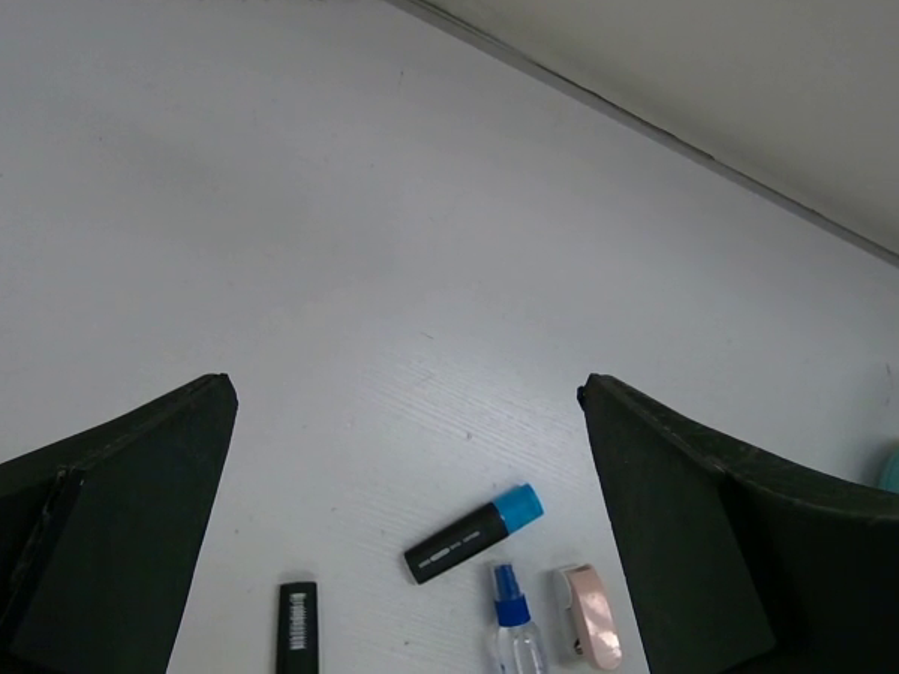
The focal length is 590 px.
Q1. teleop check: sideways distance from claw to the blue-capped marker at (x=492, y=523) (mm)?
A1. 49 mm to the right.

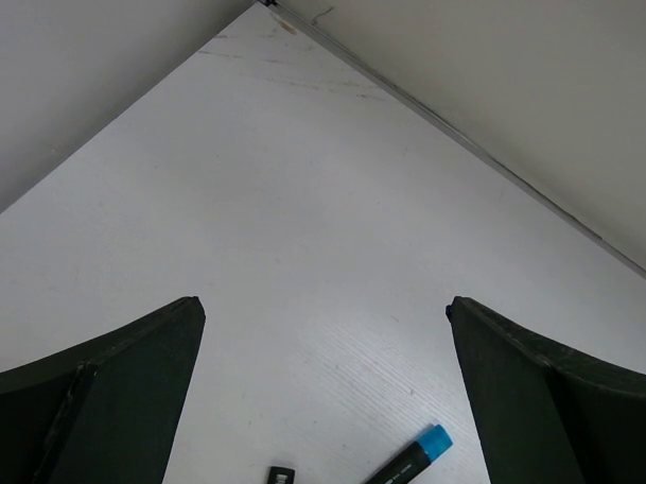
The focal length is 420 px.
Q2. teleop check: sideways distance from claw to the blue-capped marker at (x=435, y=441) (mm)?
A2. 103 mm to the right.

